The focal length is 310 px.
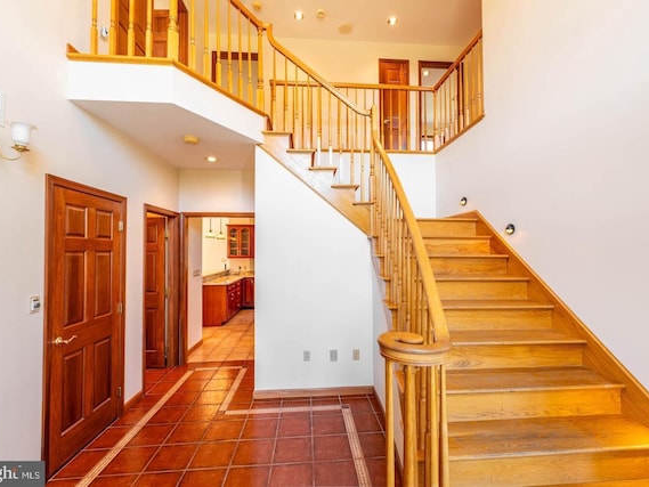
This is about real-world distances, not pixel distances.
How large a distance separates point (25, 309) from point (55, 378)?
55 centimetres

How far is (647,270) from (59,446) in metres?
3.76

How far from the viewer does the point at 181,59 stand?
13.5ft

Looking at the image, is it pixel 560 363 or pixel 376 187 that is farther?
pixel 376 187

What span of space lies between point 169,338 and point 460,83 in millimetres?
4929

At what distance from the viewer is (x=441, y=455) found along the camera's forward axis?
4.02 feet

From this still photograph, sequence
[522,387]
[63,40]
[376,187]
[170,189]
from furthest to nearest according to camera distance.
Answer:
[170,189], [376,187], [63,40], [522,387]

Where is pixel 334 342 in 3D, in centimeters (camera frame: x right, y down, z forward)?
(11, 103, 318)

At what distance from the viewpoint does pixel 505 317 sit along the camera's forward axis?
2.30m

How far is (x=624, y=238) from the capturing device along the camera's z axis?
5.64ft

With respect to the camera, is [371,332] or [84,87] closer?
[84,87]

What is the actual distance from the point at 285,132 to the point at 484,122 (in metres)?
2.05

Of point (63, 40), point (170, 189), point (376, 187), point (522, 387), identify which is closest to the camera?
point (522, 387)

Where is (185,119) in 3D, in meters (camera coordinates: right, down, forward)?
(-1.11, -0.99, 2.46)

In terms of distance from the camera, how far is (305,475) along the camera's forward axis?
202 cm

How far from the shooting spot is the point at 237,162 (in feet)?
12.0

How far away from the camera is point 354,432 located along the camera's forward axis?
2.48 m

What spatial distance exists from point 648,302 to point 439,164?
2859 mm

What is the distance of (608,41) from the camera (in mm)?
1836

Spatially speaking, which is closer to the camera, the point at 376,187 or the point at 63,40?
the point at 63,40

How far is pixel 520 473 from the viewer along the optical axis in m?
1.50

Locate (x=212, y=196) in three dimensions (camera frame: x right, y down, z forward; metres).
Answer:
(-1.46, -0.61, 4.05)

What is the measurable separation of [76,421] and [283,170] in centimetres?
265
